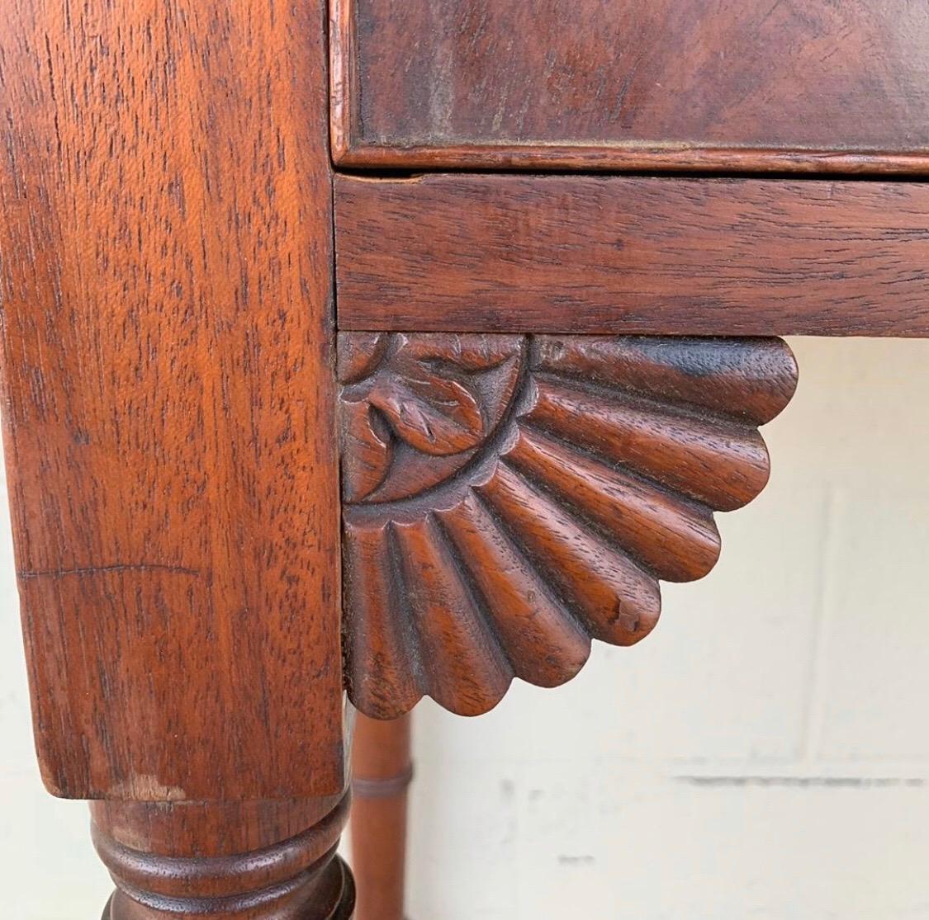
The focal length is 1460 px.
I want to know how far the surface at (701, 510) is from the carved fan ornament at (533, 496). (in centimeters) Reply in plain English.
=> Straight-line distance, the surface at (701, 510) to the carved fan ornament at (533, 496): 3.0 centimeters.
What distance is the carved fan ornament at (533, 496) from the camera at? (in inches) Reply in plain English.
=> The range from the camera to the carved fan ornament at (533, 496) is 9.7 inches.
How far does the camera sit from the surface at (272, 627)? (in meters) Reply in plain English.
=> The distance between the lens and the surface at (272, 627) is 0.246 meters.
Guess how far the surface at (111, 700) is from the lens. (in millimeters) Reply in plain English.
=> Along the camera's viewing axis, the surface at (111, 700) is 250 millimeters out.
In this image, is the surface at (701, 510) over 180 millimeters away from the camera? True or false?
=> true
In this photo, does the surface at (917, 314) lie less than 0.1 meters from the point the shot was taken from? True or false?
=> false
